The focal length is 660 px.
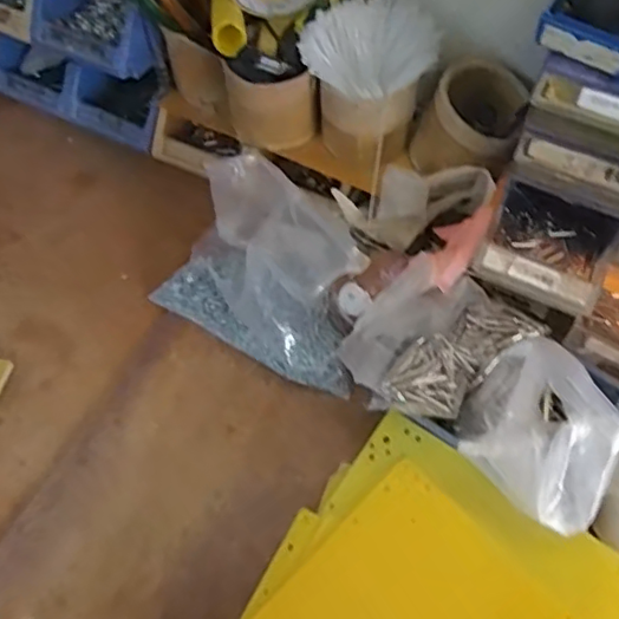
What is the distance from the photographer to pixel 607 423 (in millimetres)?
482

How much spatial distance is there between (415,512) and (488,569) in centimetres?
6.9

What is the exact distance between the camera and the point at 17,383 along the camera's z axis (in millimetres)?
670

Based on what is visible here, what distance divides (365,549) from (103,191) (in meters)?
0.490

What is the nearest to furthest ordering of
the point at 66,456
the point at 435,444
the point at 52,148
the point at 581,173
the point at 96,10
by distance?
1. the point at 581,173
2. the point at 435,444
3. the point at 66,456
4. the point at 96,10
5. the point at 52,148

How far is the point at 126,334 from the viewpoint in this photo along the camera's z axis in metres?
0.690

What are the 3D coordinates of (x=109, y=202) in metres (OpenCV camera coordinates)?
(-0.224, -0.122, 0.762)

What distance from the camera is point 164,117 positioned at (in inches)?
29.19

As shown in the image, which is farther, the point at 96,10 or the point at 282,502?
the point at 96,10

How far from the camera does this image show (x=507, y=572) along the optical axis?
509 millimetres

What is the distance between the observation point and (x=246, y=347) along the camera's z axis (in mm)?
662

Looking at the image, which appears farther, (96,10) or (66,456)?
(96,10)

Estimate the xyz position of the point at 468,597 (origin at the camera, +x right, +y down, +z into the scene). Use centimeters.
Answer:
(12.0, 21.5, 50.6)

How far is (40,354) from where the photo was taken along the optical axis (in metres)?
0.683

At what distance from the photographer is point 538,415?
1.648 feet

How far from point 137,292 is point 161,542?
0.828ft

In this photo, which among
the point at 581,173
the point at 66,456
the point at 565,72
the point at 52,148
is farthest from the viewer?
the point at 52,148

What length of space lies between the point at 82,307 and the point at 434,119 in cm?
40.9

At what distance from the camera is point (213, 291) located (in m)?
0.697

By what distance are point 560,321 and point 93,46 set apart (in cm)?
55.4

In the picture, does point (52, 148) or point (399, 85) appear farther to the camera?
point (52, 148)

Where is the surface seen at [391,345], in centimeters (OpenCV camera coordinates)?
(7.4, 3.2, 59.3)

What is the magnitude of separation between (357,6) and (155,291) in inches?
13.74
